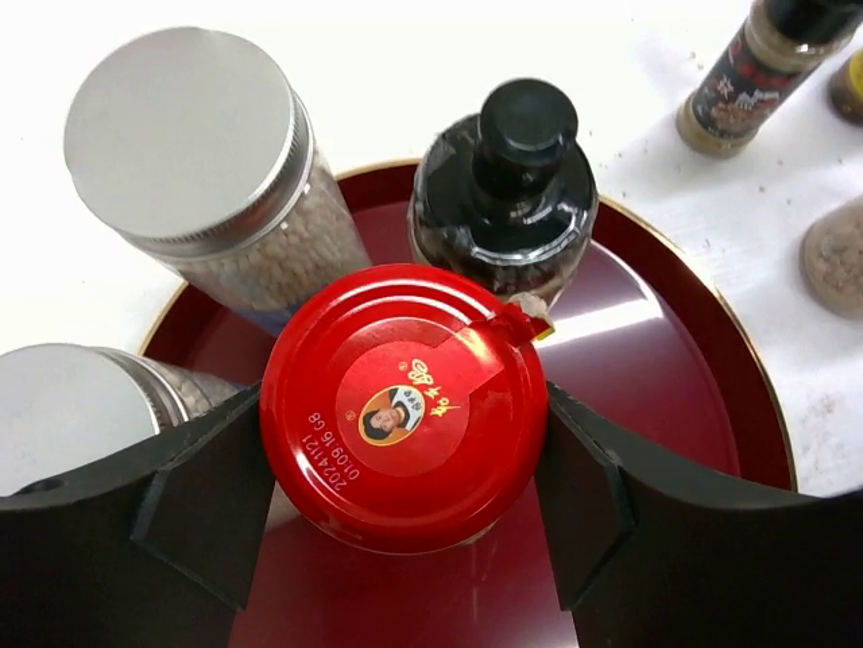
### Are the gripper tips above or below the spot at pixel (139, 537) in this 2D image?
Above.

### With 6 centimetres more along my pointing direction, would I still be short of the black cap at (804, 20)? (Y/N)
Y.

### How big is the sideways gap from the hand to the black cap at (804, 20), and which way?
Right by 15.0 centimetres.

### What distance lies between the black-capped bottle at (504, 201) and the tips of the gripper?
6.0 centimetres.

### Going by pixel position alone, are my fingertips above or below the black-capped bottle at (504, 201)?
Below.

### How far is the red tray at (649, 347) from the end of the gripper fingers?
15.9 centimetres.

